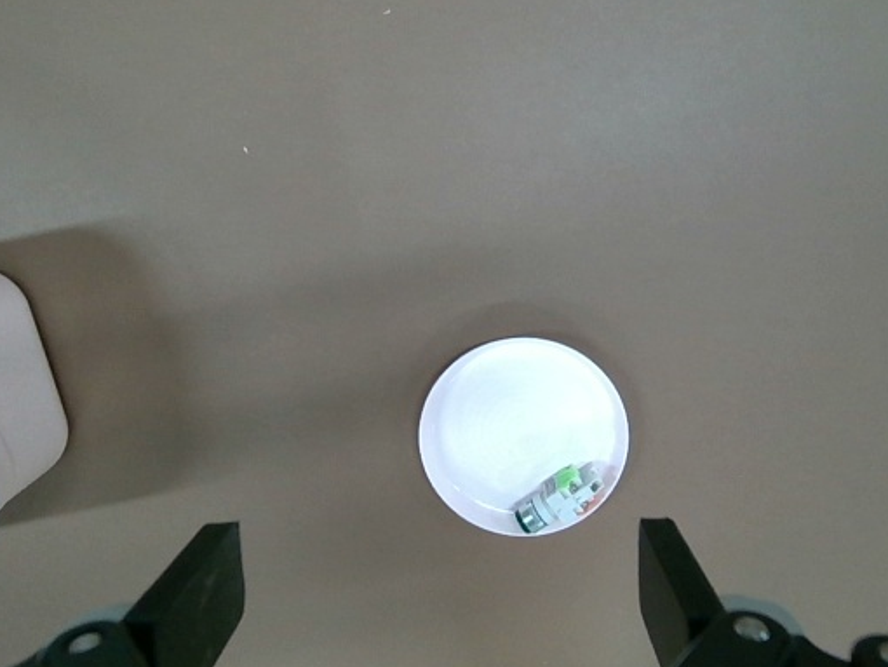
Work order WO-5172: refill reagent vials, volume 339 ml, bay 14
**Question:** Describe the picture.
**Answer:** A small bottle-like item with a green patch lies in a round white dish on a plain grey-brown surface, with two black gripper fingers at the bottom and part of a pale object at the left edge.

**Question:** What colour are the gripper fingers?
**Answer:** Black

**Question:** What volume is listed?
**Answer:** 339 ml

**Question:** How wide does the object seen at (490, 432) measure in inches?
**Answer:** 7.1

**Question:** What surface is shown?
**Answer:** A plain grey-brown surface

